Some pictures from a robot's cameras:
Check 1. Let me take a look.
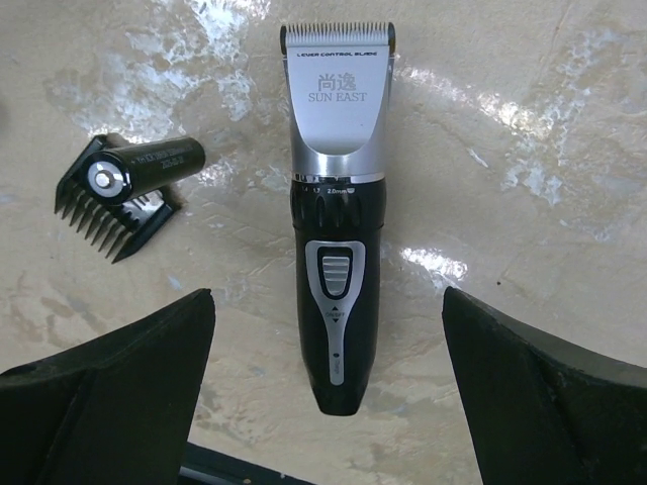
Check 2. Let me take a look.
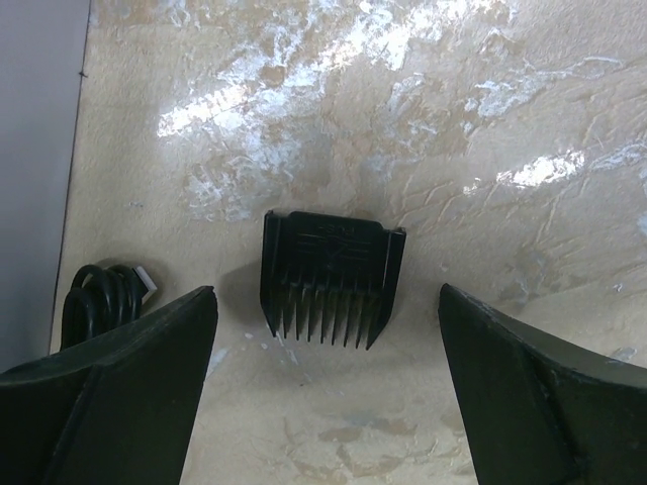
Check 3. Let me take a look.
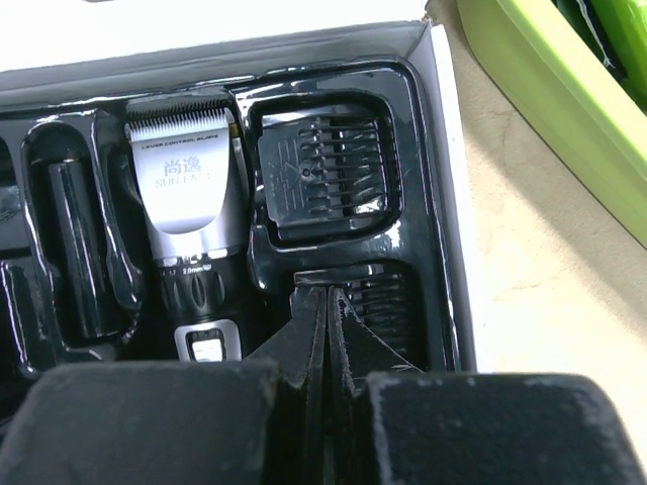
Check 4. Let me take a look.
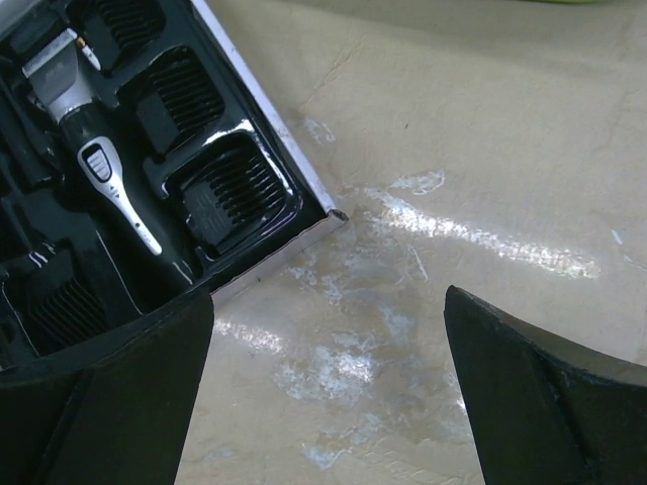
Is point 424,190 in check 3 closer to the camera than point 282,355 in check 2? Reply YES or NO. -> YES
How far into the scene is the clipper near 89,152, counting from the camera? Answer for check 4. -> 227 millimetres
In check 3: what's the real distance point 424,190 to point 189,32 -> 95 millimetres
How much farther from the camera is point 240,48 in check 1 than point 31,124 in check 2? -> 54 millimetres
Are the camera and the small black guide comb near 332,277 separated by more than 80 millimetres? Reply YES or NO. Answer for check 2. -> YES
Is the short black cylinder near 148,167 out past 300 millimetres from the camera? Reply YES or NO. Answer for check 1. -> NO
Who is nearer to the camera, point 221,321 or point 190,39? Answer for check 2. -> Point 190,39
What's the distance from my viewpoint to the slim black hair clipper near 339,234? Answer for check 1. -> 157 millimetres
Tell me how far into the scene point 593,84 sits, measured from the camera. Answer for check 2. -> 125 millimetres
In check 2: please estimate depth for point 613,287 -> 147 millimetres
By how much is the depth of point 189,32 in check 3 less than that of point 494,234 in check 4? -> 114 millimetres
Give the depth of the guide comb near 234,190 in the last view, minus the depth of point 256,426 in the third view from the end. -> 37 millimetres
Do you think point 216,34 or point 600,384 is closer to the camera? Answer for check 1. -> Point 600,384
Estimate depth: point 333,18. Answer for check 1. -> 168 millimetres
